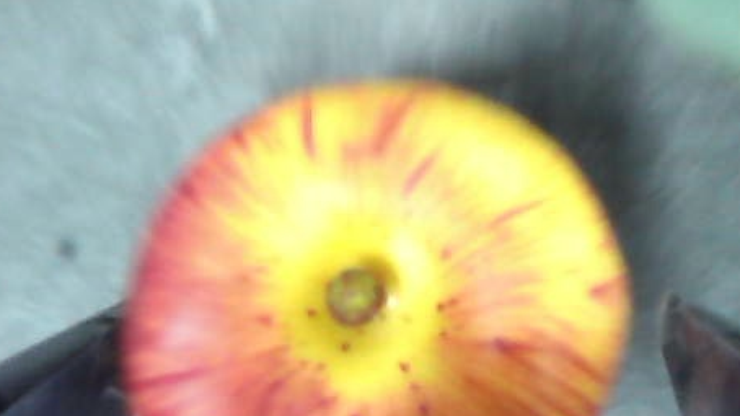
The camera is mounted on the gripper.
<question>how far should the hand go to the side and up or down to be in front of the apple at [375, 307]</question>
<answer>It needs 5 millimetres to the left and 23 millimetres up.</answer>
